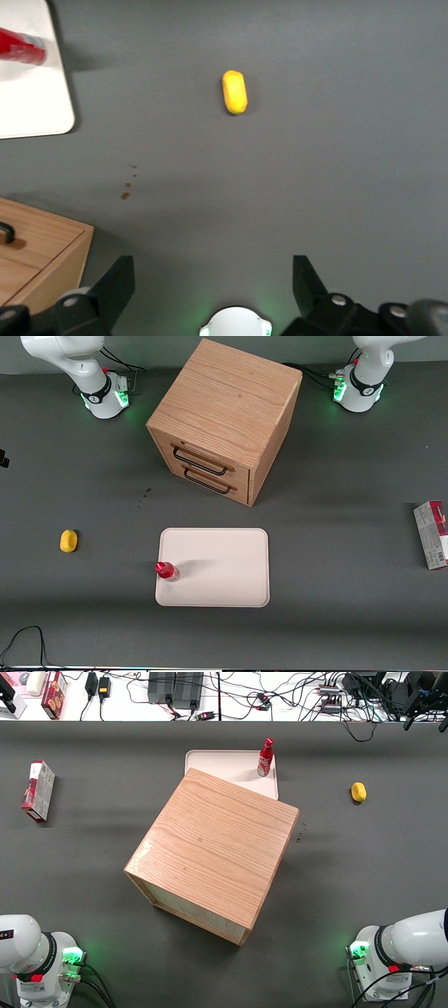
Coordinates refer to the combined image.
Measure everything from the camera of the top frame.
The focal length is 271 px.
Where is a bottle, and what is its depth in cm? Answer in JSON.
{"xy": [21, 48], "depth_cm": 44.2}
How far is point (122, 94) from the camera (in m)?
0.548
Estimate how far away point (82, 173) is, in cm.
59.2
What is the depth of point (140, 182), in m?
0.601
